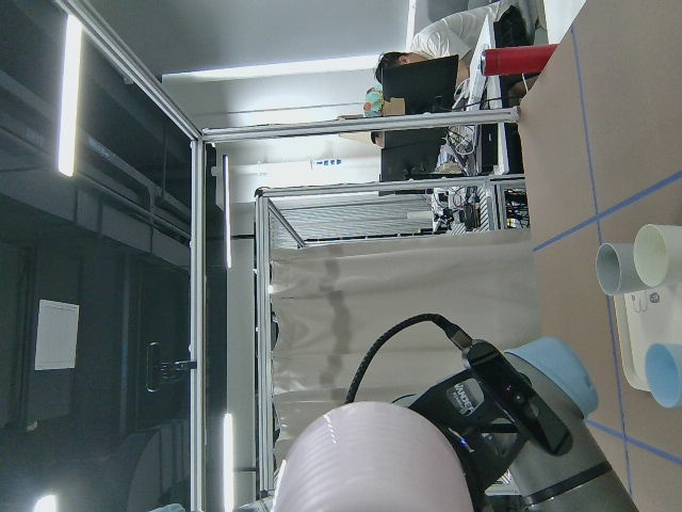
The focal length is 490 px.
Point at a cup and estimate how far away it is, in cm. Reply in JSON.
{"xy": [656, 242], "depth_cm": 60.1}
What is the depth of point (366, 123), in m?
1.384
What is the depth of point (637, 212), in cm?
78.8
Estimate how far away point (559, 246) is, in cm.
113.1
